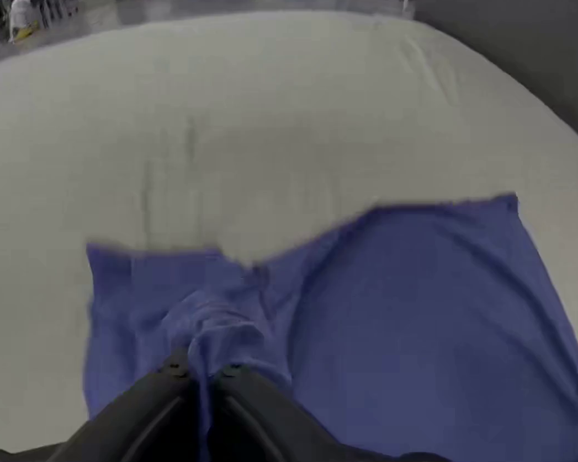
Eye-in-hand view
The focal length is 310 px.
Input: In three-dimensional space, how far apart are the spot at (287,178) and the spot at (291,222)?
Output: 6.7 centimetres
Input: How much greater is the camera distance to the spot at (53,178) than to the spot at (374,336)?
Output: 6.5 centimetres
Input: How much farther from the camera is the spot at (291,222) than the spot at (254,318)?
Output: 14.4 centimetres
Input: camera to the spot at (54,26) distance pls
Output: 271.8 centimetres
Input: The spot at (287,178) and the spot at (395,123): which is further from the camera?
Output: the spot at (395,123)
Input: Let me check the distance from the spot at (54,26) to the spot at (374,336).
Output: 483.7 centimetres
Input: How far off is the spot at (53,178) from the spot at (395,123)?
Output: 52.6 centimetres
